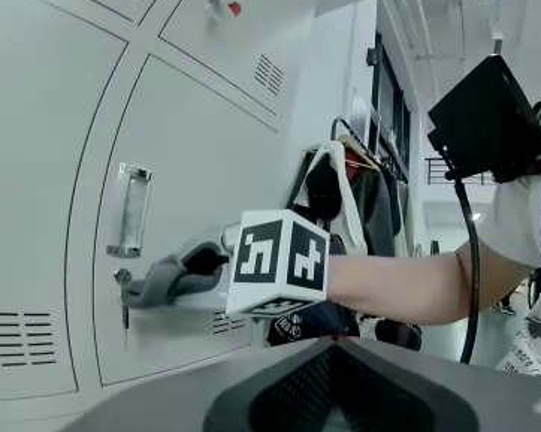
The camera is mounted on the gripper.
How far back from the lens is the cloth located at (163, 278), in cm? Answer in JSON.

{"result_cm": 24.8}

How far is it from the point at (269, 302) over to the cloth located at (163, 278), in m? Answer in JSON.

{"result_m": 0.137}

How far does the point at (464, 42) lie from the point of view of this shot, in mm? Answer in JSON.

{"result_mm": 2507}

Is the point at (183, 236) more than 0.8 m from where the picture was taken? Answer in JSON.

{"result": false}

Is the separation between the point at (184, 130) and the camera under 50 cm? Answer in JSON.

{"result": true}

